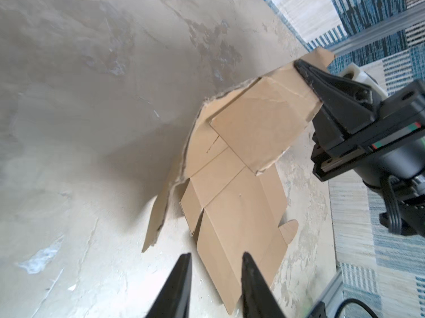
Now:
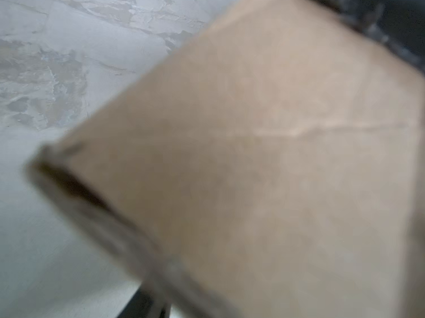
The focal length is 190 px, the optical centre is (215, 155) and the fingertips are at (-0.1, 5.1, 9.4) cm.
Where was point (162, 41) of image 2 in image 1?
[187, 27]
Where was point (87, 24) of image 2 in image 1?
out of view
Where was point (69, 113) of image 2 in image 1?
[121, 66]
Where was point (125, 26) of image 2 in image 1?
[163, 2]
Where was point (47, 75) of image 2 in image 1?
[105, 26]
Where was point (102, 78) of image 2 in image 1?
[145, 44]
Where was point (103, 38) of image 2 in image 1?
[146, 7]
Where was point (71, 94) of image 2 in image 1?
[123, 51]
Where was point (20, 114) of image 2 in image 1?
[85, 55]
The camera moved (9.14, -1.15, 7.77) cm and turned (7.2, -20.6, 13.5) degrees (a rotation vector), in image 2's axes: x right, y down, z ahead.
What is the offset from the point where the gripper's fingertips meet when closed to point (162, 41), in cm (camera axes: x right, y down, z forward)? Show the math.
Same point in image 1: (187, 27)
Lens distortion: small
Corrected for the turn = (187, 27) rotated by (-7.2, 20.6, -13.5) degrees = (231, 62)
Parallax in x = 231 - 162 = 69 px
Pixels from centre = 231 - 215 = 16 px
Depth = (focal length × move right - pixels from centre × move ahead) / parallax = (190 × 9.14 - 16 × 7.77) / 69 = (1736.6 - 124.32) / 69 = 1612.28 / 69 = 23.4 cm
Right of the camera ≈ -6.5 cm
Down from the camera ≈ -13.1 cm
From the fingertips = (right, down, depth) - fingertips = (-6.5, -13.1, 23.4) - (-0.1, 5.1, 9.4) = (-6.4, -18.2, 14.0) cm
Between the fingers? no
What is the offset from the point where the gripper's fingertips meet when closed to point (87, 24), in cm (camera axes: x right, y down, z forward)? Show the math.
Same point in image 1: out of view, so can't triangulate
Depth ≈ 20.1 cm
Right of the camera ≈ -13.5 cm
Down from the camera ≈ -12.9 cm
From the fingertips = (right, down, depth) - fingertips = (-13.5, -12.9, 20.1) - (-0.1, 5.1, 9.4) = (-13.4, -18.0, 10.7) cm
Between the fingers? no
